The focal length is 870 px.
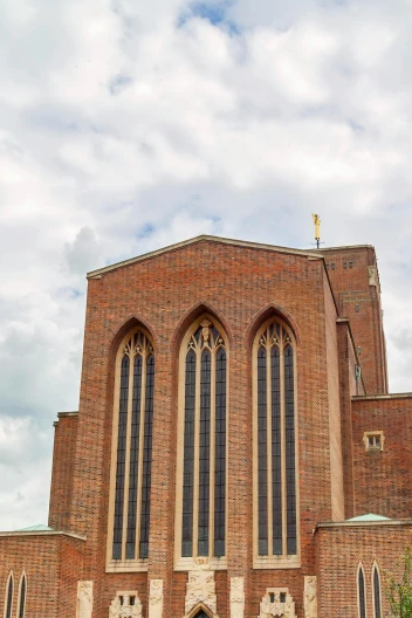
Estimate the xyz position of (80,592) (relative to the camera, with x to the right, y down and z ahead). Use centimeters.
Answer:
(-409, 922, 2805)

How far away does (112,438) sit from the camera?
30571 mm

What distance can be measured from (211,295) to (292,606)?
35.8ft

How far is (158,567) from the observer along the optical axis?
27.9 m

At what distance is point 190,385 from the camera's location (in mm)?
30609

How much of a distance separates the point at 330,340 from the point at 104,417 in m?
8.56

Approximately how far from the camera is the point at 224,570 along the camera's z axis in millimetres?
27799

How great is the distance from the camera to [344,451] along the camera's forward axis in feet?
104

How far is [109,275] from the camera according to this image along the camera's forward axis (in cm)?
3265

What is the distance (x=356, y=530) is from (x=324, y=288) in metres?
8.99

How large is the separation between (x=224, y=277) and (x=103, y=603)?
11.8 meters

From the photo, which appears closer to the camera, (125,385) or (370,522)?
(370,522)

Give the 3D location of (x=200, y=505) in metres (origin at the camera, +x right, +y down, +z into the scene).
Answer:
(-0.18, 6.55, 28.90)

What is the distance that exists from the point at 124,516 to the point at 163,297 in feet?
25.6

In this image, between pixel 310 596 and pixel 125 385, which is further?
pixel 125 385

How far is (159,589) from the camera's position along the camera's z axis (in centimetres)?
2766

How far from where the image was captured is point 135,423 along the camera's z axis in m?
30.6

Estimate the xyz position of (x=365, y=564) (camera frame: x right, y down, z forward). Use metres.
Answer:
(4.63, 7.41, 24.80)

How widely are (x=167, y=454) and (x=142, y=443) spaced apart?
4.88 feet

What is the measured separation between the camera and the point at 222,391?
30197mm
